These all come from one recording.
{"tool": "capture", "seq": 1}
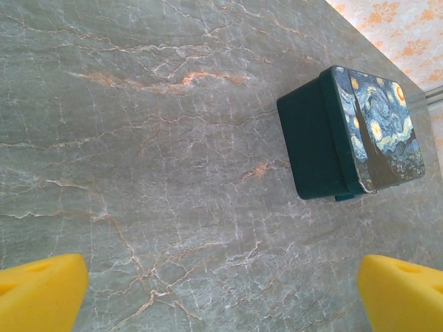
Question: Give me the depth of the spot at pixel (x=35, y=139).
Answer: 17.0 cm

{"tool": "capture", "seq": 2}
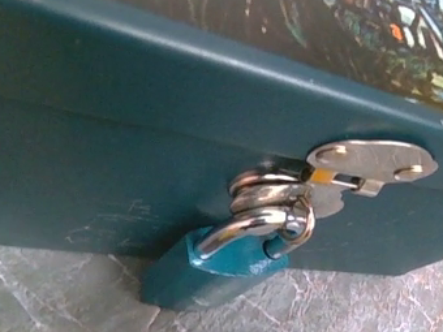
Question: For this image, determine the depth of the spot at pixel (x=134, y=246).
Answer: 11.3 cm

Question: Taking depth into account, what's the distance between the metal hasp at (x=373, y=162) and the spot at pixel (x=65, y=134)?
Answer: 4.3 cm

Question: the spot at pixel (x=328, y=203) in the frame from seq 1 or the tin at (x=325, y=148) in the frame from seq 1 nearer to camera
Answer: the tin at (x=325, y=148) in the frame from seq 1

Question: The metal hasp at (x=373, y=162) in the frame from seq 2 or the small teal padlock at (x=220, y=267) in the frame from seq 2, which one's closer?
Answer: the metal hasp

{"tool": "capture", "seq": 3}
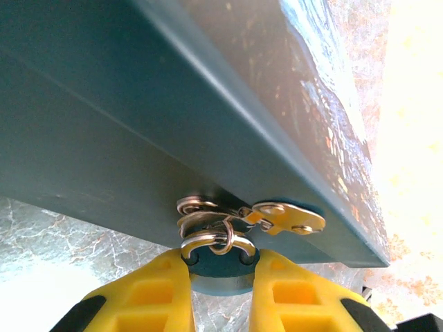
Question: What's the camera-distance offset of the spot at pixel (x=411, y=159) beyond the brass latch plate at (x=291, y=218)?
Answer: 47.8 cm

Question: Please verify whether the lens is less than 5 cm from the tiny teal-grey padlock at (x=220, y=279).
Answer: no

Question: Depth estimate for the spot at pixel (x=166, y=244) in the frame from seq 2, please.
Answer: 11.3 cm

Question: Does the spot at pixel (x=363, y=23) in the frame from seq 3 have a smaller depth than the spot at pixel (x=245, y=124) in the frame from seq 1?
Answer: no

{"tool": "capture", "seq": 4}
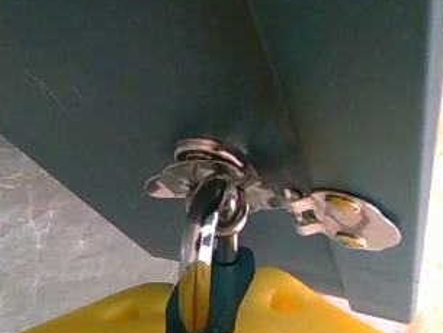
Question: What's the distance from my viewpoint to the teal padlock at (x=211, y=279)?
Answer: 8.6 cm

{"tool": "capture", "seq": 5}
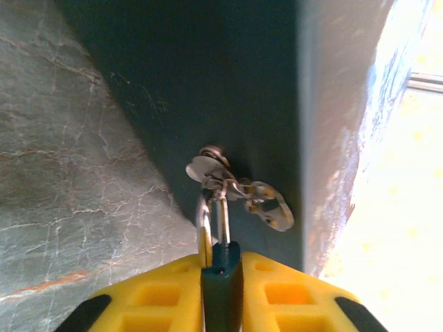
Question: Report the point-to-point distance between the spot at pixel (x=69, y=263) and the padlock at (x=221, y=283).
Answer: 7.5 cm

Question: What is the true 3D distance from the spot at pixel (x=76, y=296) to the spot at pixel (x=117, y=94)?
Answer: 9.2 cm

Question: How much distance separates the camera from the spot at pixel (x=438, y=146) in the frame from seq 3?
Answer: 52.2 cm

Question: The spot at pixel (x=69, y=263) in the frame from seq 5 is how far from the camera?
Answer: 11.3 cm

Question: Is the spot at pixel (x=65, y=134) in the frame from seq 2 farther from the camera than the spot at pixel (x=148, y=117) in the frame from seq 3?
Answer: yes

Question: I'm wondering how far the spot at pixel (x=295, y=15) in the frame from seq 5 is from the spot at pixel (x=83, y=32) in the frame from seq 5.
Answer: 6.7 cm

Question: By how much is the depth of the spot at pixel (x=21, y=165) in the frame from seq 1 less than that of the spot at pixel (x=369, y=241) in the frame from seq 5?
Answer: 43.6 cm

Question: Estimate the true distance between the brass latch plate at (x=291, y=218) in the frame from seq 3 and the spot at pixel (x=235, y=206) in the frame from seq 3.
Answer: 1.8 cm

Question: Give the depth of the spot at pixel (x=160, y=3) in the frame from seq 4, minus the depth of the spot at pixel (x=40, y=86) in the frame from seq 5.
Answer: -2.1 cm

